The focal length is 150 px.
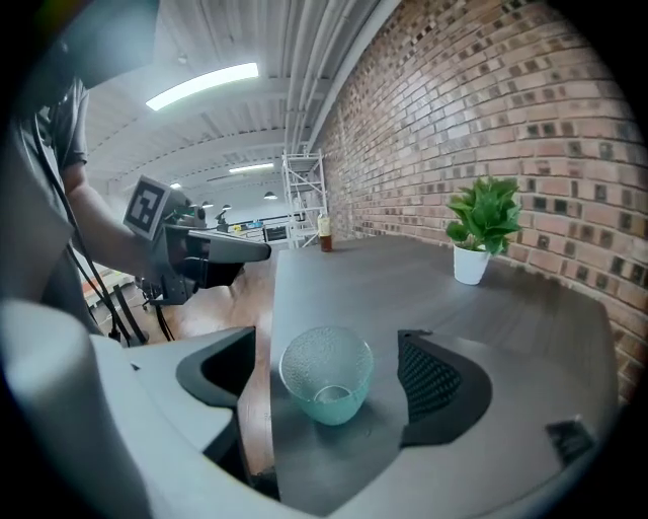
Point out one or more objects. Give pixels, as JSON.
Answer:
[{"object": "translucent green cup", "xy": [327, 373]}]

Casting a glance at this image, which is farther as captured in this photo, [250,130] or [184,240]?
[250,130]

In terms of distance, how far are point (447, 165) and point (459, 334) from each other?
73.4 cm

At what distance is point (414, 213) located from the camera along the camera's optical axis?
2.690 feet

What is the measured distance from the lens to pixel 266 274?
2742 millimetres

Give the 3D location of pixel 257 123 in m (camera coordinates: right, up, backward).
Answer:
(-1.348, 2.667, -2.352)

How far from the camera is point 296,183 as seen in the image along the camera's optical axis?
2269mm

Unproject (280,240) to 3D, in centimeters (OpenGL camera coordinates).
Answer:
(-133.1, 45.7, -453.7)

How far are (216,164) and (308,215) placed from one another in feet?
11.514

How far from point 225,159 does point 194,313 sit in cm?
417.6

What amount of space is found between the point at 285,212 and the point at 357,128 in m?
3.865

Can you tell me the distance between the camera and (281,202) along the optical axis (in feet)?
14.988

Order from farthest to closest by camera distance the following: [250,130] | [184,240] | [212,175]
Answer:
1. [212,175]
2. [250,130]
3. [184,240]

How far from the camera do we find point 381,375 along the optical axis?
0.169 metres

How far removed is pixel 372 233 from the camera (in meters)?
1.328

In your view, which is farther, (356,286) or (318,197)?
(318,197)

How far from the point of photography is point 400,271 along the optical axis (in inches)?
18.57

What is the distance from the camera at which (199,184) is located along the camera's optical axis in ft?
12.744
